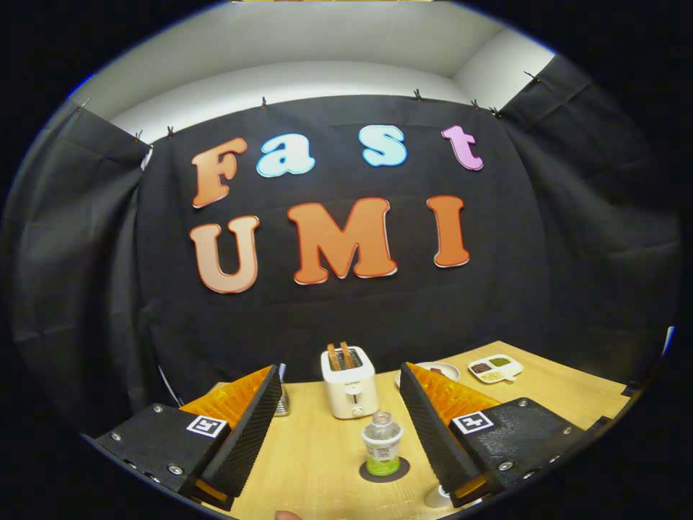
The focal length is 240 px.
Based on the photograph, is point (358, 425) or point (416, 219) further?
point (416, 219)

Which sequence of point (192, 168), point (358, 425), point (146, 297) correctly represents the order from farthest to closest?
point (192, 168), point (146, 297), point (358, 425)

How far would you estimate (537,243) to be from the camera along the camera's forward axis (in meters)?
0.895

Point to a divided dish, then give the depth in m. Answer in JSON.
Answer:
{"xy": [497, 367], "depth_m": 0.555}

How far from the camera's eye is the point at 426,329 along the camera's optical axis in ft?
2.631

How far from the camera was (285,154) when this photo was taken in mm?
857

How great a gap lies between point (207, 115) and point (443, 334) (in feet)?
5.817

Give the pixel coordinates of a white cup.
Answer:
[437,496]

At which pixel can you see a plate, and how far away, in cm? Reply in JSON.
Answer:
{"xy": [444, 368], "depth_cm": 64.2}

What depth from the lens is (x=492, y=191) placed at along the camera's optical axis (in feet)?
3.001

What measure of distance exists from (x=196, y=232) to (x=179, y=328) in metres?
0.446

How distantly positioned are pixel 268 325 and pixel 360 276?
1.240ft

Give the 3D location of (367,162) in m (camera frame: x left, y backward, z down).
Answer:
(-0.084, -0.868, -0.444)

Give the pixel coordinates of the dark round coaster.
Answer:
(400, 472)

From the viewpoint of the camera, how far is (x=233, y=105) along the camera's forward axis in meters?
0.976

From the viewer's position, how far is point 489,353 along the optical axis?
2.264ft

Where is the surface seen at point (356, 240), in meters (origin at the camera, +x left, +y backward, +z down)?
(-0.036, -0.807, -0.075)

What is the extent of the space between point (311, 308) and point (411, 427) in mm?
533

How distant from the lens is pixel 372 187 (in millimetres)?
849

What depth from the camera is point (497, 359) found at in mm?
606

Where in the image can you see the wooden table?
(320,462)

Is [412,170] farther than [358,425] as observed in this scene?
Yes
